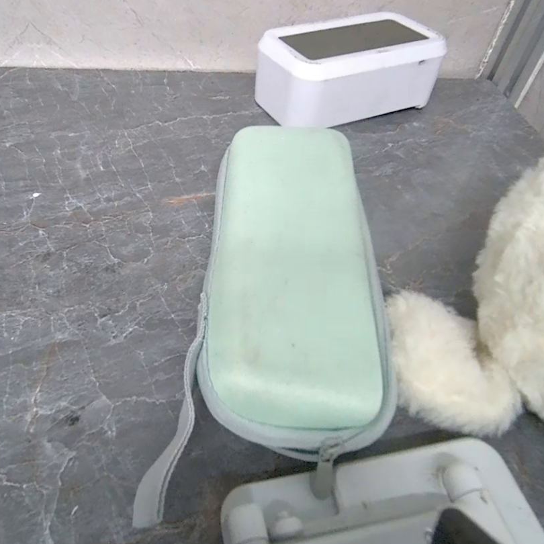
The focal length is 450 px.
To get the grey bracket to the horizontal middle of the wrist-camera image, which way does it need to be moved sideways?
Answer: Left.
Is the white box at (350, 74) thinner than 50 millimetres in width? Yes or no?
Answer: No.
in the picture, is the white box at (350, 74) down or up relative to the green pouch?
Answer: Up.
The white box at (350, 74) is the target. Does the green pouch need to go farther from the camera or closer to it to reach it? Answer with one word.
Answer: Farther.
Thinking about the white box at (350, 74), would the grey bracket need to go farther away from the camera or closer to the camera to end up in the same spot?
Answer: Farther.
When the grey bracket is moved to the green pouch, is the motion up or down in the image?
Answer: Up.
